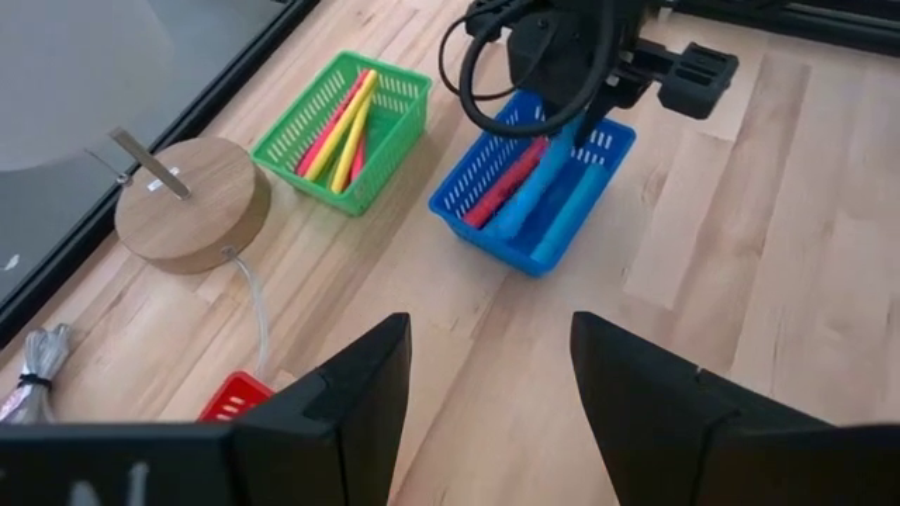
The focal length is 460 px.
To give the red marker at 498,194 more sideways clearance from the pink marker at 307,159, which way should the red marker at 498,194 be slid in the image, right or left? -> right
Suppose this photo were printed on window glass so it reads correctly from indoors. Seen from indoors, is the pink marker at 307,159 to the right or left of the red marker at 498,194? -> left
